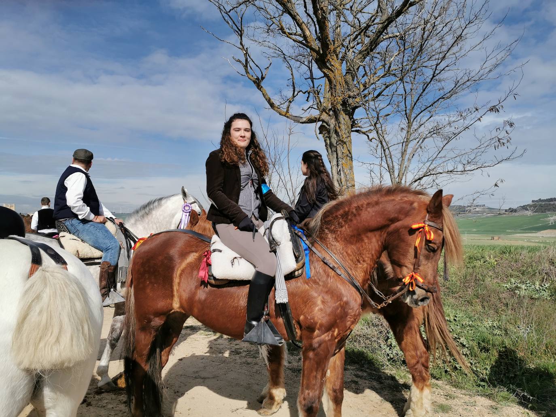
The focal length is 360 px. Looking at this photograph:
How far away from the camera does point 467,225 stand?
6887 millimetres

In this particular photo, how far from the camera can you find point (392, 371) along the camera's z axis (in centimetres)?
485

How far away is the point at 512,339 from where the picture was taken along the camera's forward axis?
4707 mm

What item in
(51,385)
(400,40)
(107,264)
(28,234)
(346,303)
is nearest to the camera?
(51,385)

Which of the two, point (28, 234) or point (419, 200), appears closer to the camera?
point (419, 200)

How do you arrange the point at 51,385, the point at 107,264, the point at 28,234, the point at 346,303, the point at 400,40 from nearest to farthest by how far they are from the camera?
the point at 51,385 < the point at 346,303 < the point at 28,234 < the point at 107,264 < the point at 400,40

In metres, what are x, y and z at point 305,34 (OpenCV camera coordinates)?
(0.50, -3.16, 6.59)

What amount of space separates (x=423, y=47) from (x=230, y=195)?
4486mm

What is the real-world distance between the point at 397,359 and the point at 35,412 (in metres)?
4.25

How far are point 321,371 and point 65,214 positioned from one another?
3511mm

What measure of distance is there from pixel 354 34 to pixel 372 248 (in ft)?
15.0

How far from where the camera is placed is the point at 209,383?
4539 mm

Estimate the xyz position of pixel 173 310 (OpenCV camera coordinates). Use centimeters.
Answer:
(-97, 95, 336)

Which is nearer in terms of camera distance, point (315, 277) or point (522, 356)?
point (315, 277)

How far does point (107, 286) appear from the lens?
4.41m

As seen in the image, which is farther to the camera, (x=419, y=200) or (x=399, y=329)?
(x=399, y=329)

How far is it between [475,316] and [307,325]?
13.0ft

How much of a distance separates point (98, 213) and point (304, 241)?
3127mm

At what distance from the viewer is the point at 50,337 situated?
1533mm

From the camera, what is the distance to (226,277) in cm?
296

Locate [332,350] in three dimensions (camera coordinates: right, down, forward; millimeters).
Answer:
(414, 1092, 2779)

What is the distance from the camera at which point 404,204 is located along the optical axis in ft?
9.57

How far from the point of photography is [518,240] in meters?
10.7
